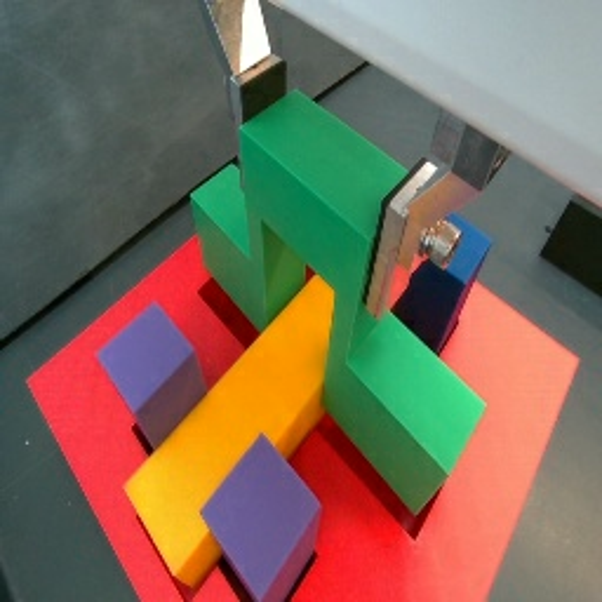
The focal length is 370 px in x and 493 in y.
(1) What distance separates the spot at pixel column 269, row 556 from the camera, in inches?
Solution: About 4.5 in.
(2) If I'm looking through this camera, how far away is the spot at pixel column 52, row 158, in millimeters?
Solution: About 296 mm.
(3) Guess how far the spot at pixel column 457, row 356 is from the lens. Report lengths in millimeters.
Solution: About 216 mm.
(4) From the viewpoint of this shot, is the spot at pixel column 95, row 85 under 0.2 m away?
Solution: No.
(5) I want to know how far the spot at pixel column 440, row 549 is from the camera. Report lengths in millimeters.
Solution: About 168 mm.
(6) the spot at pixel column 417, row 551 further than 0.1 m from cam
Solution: Yes.
